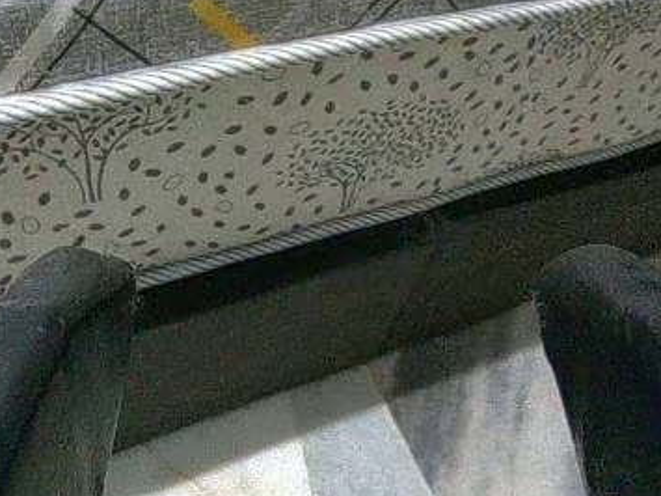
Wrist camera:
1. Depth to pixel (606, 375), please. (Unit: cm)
approximately 8.7 cm
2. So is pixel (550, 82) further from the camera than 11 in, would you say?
yes
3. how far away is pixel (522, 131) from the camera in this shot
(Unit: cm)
approximately 44.7 cm
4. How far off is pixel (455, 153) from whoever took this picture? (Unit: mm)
approximately 431 mm
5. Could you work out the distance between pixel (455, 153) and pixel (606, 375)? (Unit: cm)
approximately 35.2 cm
